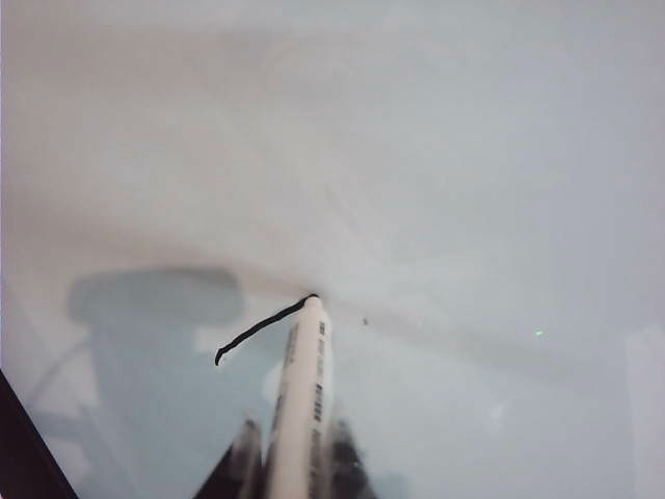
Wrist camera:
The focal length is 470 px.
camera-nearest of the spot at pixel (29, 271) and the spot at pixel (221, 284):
The spot at pixel (221, 284).
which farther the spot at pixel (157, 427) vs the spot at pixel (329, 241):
The spot at pixel (157, 427).
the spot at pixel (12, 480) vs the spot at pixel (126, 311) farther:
The spot at pixel (12, 480).
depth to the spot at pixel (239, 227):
0.197 m.
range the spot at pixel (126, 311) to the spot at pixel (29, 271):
0.080 m.
